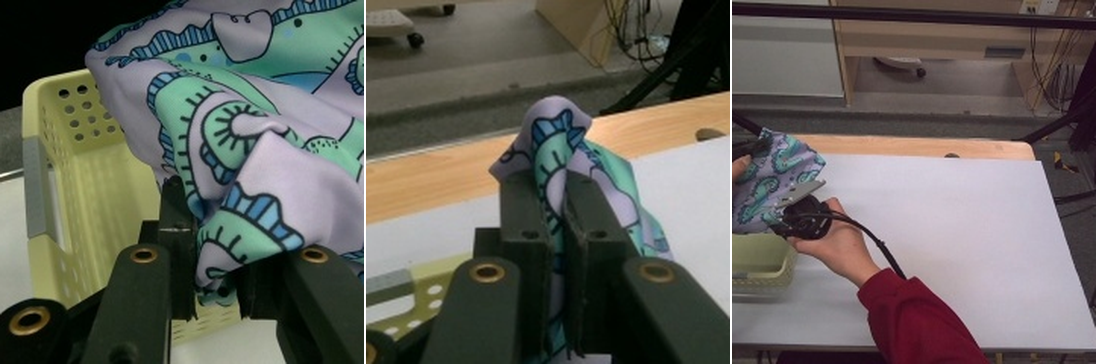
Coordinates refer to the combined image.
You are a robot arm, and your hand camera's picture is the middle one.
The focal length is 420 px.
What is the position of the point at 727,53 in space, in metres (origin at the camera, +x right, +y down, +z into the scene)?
(0.608, -0.441, 1.521)

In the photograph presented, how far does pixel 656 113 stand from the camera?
0.59m

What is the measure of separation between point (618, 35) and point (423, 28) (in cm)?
84.0

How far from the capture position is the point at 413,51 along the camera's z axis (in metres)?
1.68

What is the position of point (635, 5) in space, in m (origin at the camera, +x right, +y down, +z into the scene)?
(0.340, -0.701, 1.713)

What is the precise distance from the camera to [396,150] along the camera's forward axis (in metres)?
1.28

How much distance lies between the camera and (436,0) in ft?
4.28

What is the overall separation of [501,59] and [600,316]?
1.76 metres

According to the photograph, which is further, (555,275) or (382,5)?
(382,5)

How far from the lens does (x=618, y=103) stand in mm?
1604

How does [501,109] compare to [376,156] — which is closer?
[376,156]

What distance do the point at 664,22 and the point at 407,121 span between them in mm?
1329

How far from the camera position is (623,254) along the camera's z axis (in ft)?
0.27

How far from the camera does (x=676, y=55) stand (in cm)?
154.8

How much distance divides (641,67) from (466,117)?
0.86 meters

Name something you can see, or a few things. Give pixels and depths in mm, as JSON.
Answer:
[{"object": "cloth", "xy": [559, 154], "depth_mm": 108}]

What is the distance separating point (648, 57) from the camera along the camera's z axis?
1919 millimetres

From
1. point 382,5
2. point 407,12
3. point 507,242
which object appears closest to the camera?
point 507,242
